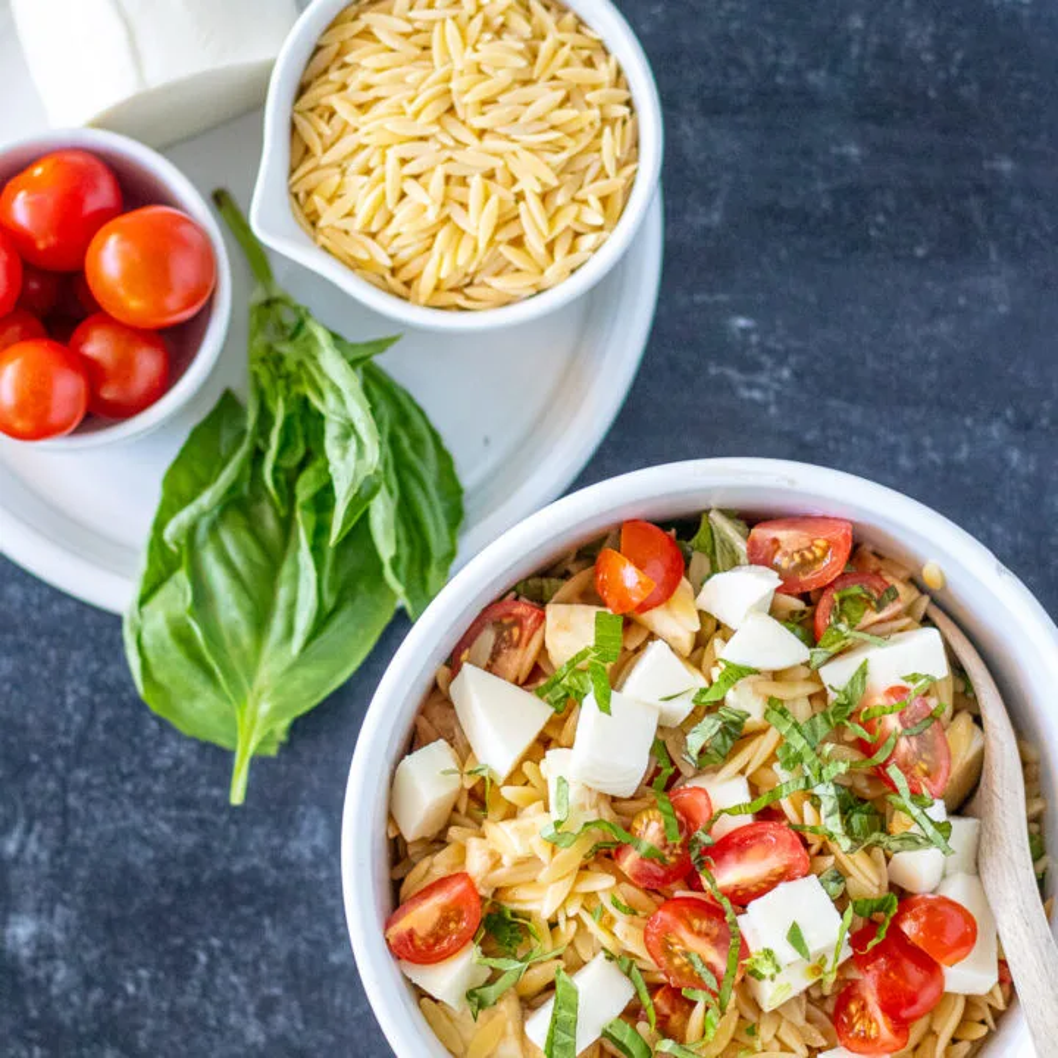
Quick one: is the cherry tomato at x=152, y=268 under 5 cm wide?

Yes

